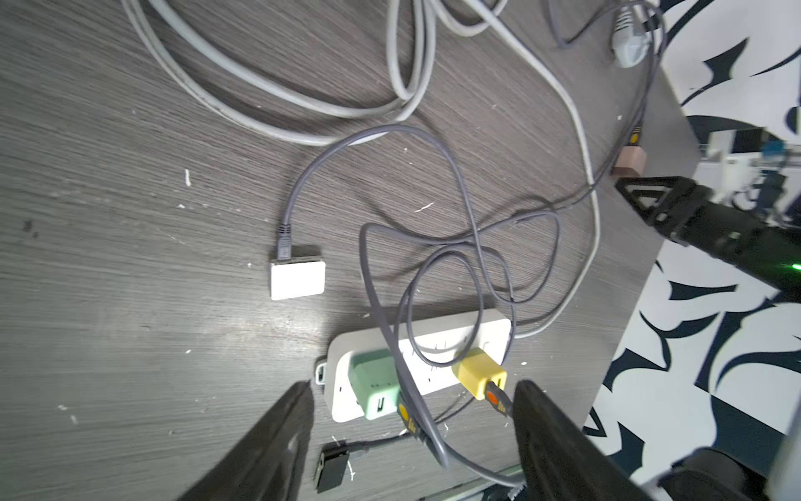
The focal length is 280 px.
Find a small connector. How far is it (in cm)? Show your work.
Location: (477, 369)
Opposite edges: (465, 388), (495, 362)
Apparent size = sqrt((495 - 465)^2 + (388 - 362)^2) = 40 px
Physical size ≈ 4.2 cm
Distance from the camera = focal length * physical size / apparent size = 280 * 4.2 / 40 = 29.4 cm
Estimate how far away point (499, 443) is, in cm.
49.6
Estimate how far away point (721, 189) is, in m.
0.347
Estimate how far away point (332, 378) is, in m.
0.251
